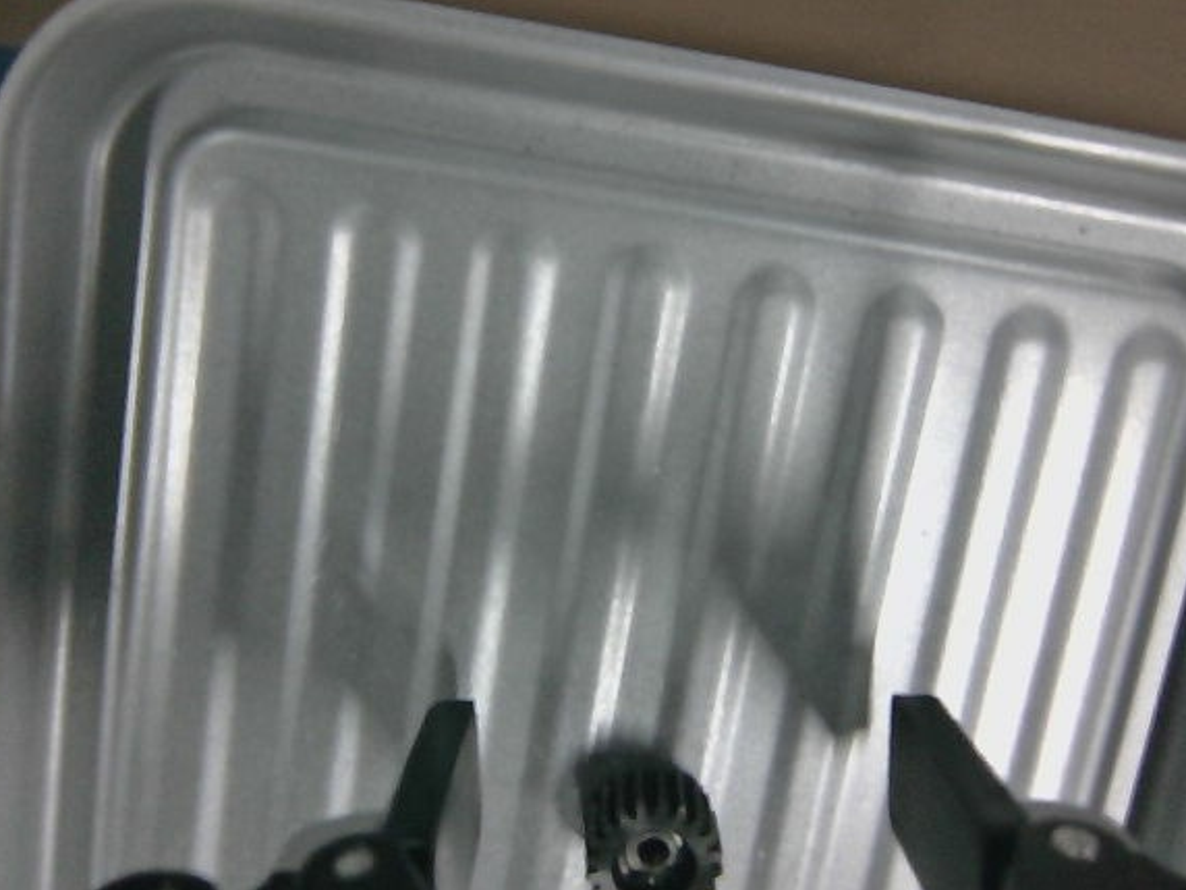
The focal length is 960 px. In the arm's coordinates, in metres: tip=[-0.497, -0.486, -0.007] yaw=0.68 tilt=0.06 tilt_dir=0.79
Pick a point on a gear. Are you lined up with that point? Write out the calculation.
Gear: at (650, 822)
Spot straight below the gripper: (680, 743)
Error right in the picture ≈ -0.006 m
Error up in the picture ≈ -0.006 m
Picture right, in the arm's axes = (cos(yaw), sin(yaw)) = (cos(0.68), sin(0.68)) = (0.778, 0.629)
Picture up, in the arm's axes = (-sin(yaw), cos(yaw)) = (-0.629, 0.778)
Move = error right · picture right + error up · picture up = -0.006 · (0.778, 0.629) + (-0.006) · (-0.629, 0.778) = (-0.001, -0.008) m
Target = tip + move = (-0.497, -0.486) + (-0.001, -0.008) = (-0.498, -0.494) m
Length of the move = √((-0.001)² + (-0.008)²) = 0.008 m
Lined up (within 0.02 m)? 0.008 < 0.02, so yes
